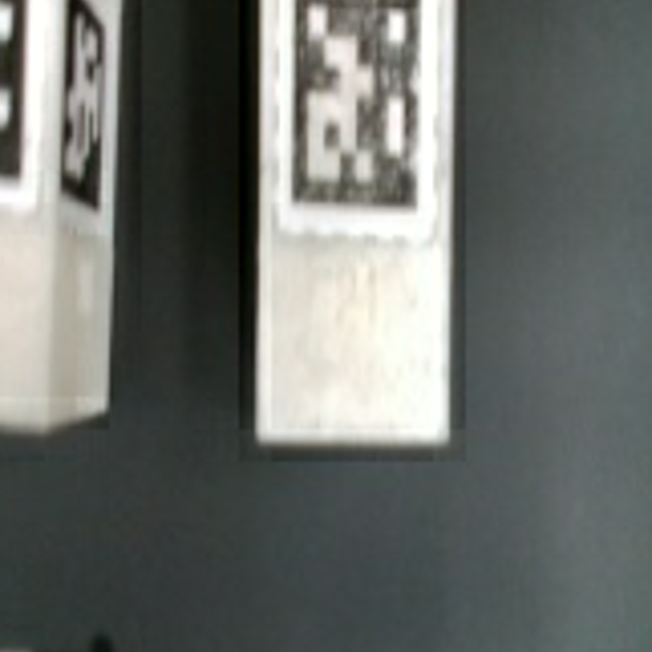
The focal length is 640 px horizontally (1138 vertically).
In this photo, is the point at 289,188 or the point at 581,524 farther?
the point at 581,524

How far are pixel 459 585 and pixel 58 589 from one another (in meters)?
0.08

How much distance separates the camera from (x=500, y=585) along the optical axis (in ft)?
0.43

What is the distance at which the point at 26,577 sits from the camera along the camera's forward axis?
0.13 metres

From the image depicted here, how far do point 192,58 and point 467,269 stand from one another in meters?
0.06

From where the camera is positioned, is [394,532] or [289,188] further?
[394,532]

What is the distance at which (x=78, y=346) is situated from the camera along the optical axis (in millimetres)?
111

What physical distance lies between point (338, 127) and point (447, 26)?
19 mm

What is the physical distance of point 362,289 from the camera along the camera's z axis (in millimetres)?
99

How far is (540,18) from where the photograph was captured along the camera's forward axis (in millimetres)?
129

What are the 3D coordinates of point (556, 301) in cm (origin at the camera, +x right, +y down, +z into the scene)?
(4.7, -0.3, 13.1)

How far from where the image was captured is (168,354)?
0.419 ft

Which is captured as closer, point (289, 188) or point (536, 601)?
point (289, 188)

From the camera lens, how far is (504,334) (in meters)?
0.13

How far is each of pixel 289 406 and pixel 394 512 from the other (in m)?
0.04

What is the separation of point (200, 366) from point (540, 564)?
7.4cm

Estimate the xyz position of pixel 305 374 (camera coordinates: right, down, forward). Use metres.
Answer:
(-0.003, 0.004, 0.099)

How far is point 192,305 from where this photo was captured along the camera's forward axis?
0.419 ft

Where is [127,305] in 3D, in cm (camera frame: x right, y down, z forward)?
(-3.9, -0.2, 12.7)

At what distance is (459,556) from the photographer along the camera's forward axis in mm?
131

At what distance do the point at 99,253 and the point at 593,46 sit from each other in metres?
0.10
